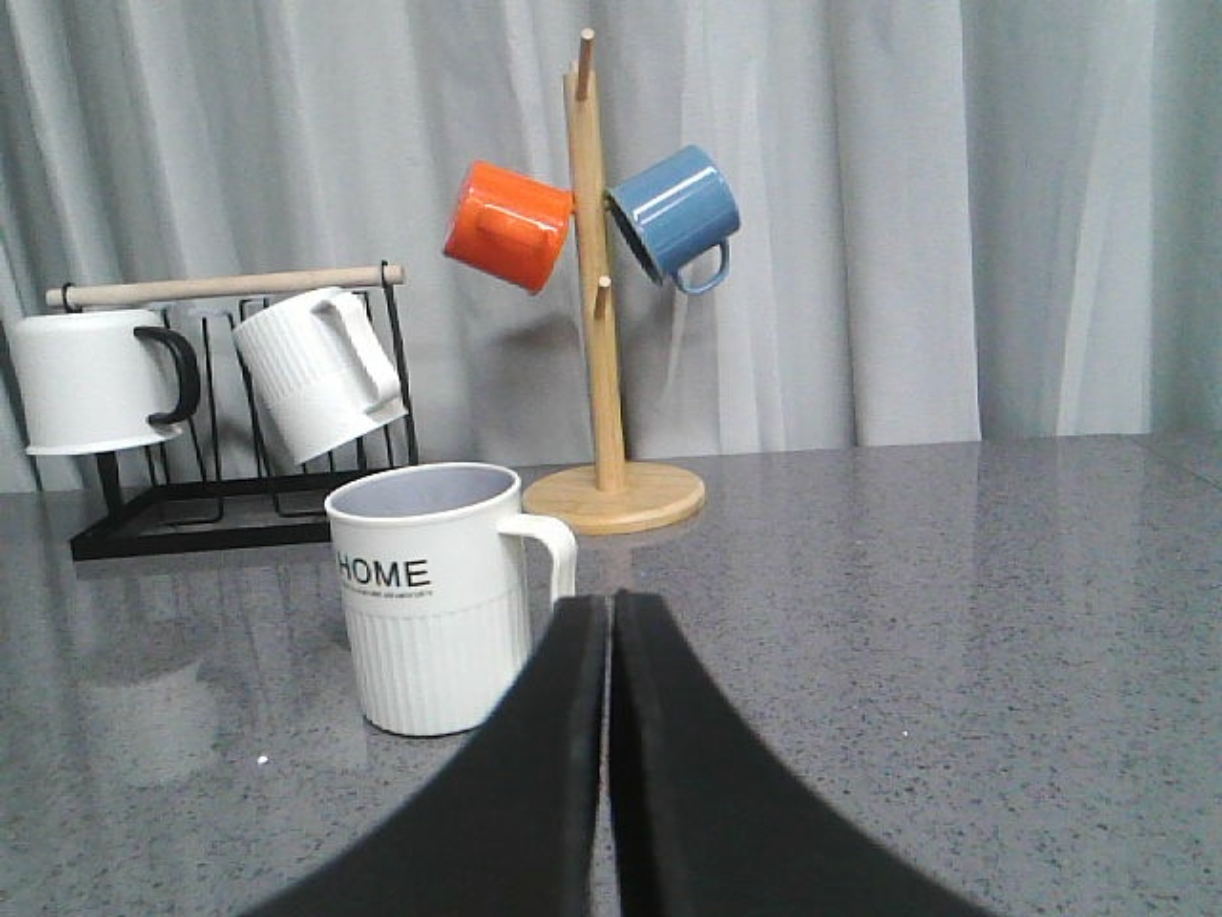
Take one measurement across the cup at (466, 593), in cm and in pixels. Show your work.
Physical size ≈ 9.6 cm
Opposite edges: (346, 615), (575, 575)
Size in pixels = √((575 − 346)² + (615 − 575)²) = 232 px
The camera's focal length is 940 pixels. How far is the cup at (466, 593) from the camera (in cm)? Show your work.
Depth = focal length × physical size / size in pixels = 940 × 9.6 / 232 = 38.9 cm
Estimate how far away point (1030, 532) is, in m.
0.567
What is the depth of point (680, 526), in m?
0.616
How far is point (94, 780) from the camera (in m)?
0.380
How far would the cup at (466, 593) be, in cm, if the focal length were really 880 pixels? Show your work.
Depth = focal length × physical size / size in pixels = 880 × 9.6 / 232 = 36.4 cm
